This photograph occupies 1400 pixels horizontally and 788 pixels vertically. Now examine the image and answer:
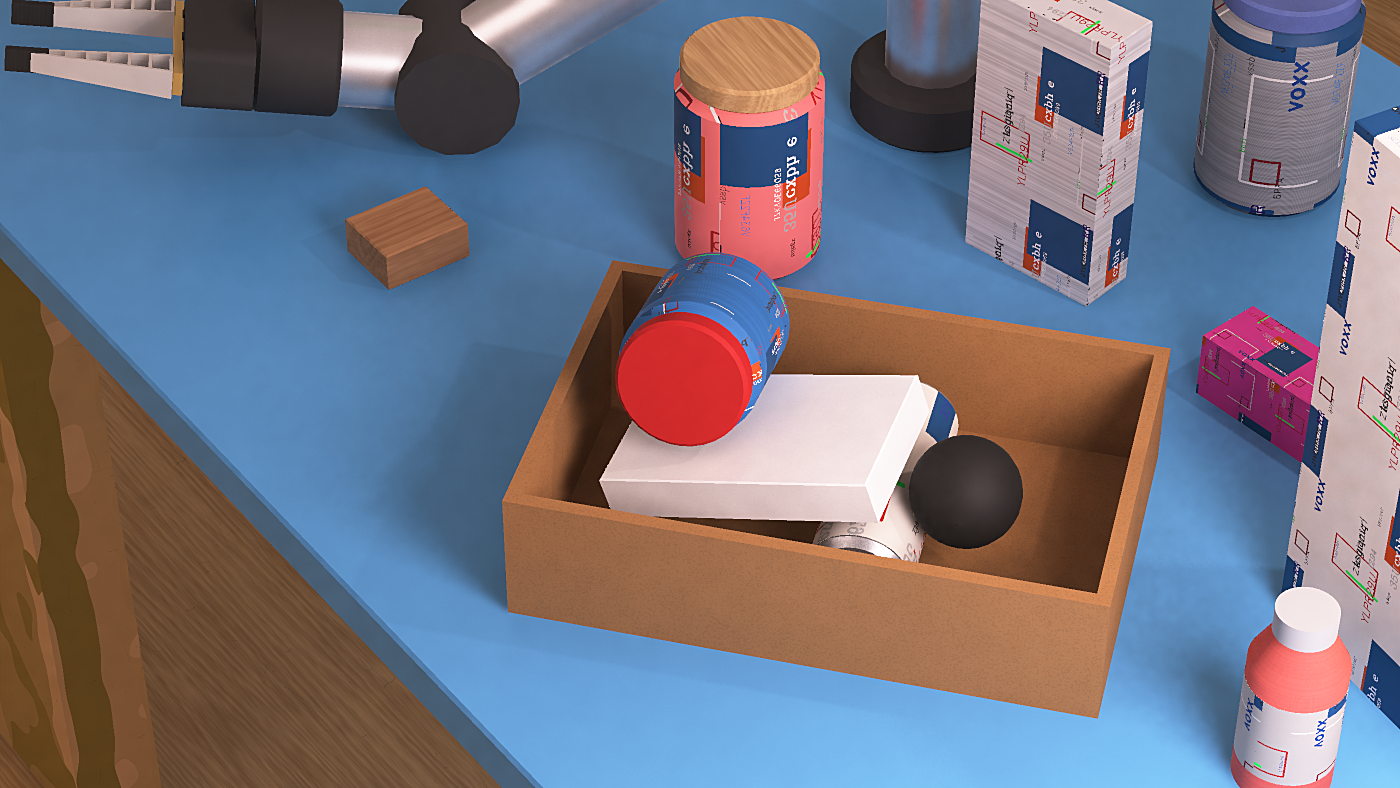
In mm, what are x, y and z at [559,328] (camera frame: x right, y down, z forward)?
(-78, -37, 1820)

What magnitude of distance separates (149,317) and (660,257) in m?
0.291

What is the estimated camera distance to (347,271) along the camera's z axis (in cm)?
186.0

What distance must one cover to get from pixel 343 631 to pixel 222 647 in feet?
0.353

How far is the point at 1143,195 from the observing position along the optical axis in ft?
6.287

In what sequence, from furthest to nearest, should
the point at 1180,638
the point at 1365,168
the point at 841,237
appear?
the point at 841,237 → the point at 1180,638 → the point at 1365,168

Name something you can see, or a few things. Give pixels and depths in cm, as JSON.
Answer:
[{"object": "bottle", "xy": [1293, 696], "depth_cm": 149.6}]

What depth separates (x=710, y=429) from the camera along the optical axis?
5.323ft

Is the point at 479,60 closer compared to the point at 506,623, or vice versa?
the point at 506,623

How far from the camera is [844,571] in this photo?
156.8 cm

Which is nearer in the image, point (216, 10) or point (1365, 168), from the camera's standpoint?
point (1365, 168)

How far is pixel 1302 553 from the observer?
161.0cm

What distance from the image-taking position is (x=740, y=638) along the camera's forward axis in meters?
1.615

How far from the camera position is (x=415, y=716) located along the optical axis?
2.832m

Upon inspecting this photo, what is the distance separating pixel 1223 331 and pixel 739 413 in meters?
0.298

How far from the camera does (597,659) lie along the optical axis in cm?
161.9

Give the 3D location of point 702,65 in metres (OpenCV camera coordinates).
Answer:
(0.001, -0.180, 1.785)

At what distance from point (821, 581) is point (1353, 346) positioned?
27.6 centimetres
